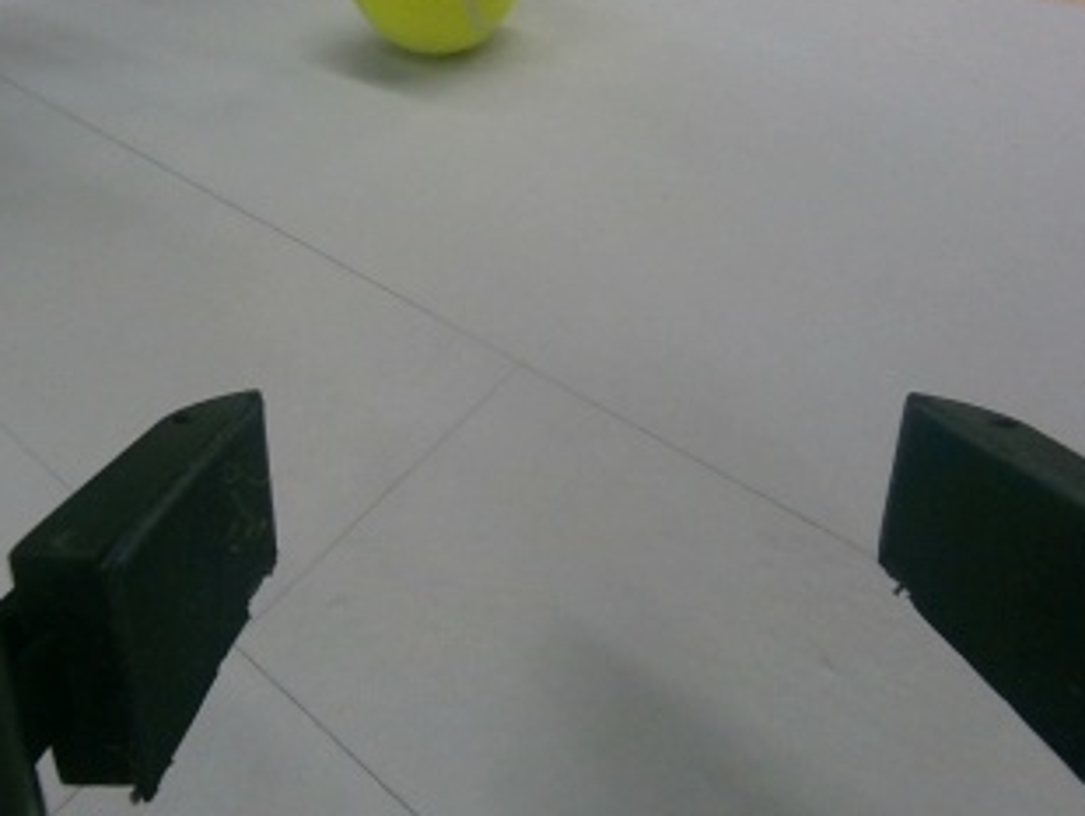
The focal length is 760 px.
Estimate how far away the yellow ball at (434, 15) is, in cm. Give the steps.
True size: about 5.2 cm
Edge pixels: (365, 15), (505, 15)
Size in the image = 505 - 365 = 140 px
Depth = focal length * true size / size in the image = 760 * 5.2 / 140 = 28.2 cm
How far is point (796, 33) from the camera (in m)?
0.307
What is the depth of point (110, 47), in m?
0.318
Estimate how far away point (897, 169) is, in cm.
24.5
